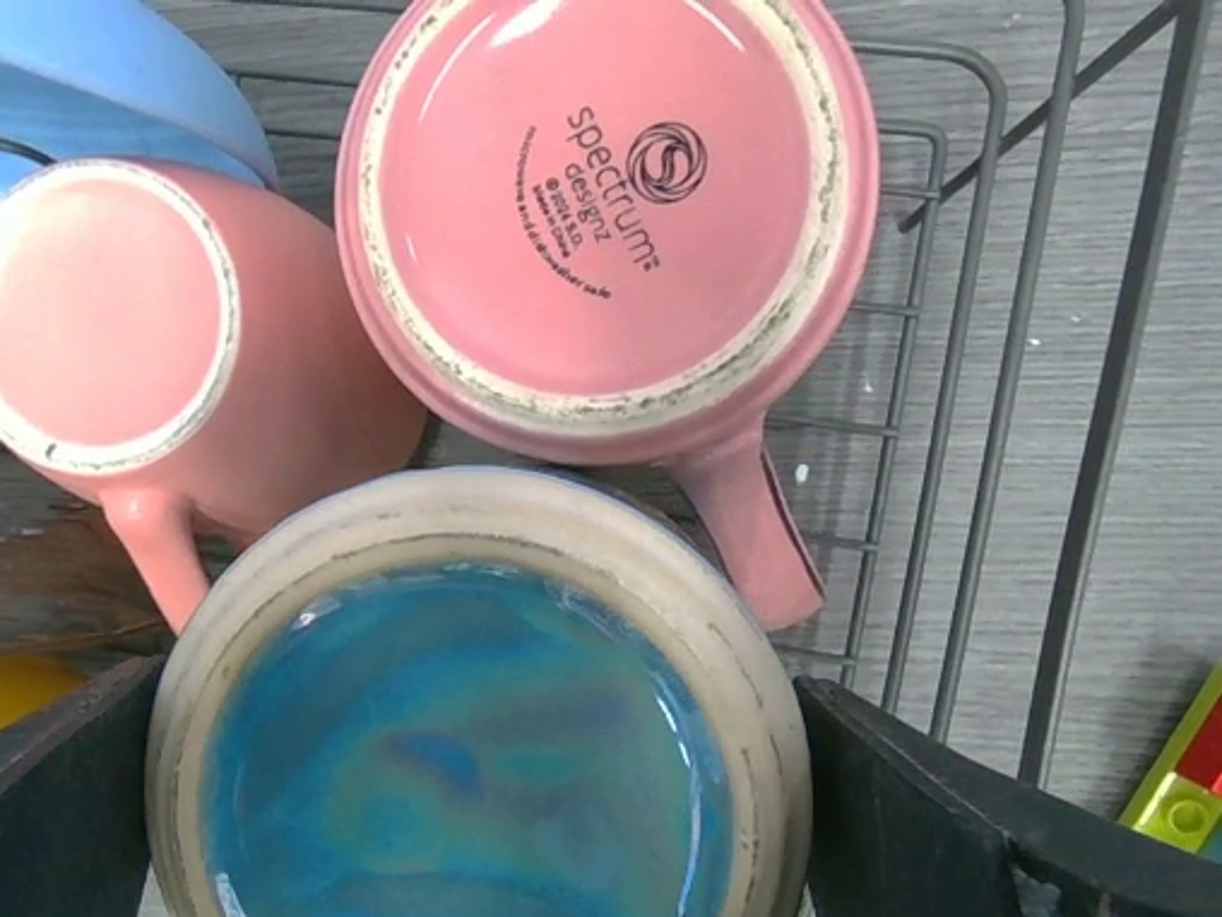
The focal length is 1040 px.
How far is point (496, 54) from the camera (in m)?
0.164
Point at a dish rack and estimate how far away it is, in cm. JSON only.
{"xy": [912, 323], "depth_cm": 28.2}
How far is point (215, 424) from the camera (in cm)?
18.9
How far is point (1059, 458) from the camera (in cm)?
28.0
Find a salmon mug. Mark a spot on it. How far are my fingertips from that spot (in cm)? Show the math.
Where the fingertips would meet: at (475, 699), depth ≈ 14.9 cm
Salmon mug: at (607, 179), depth ≈ 16.3 cm
Forward = object depth − fingertip depth = 16.3 − 14.9 = 1.4 cm
Right of the fingertips ≈ 2.0 cm
Down from the fingertips ≈ -8.0 cm
Straight-line distance = √(forward² + right² + down²) = √(1.4² + 2.0² + (-8.0)²) = 8.4 cm
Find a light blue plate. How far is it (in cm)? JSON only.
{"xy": [75, 78], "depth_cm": 16.7}
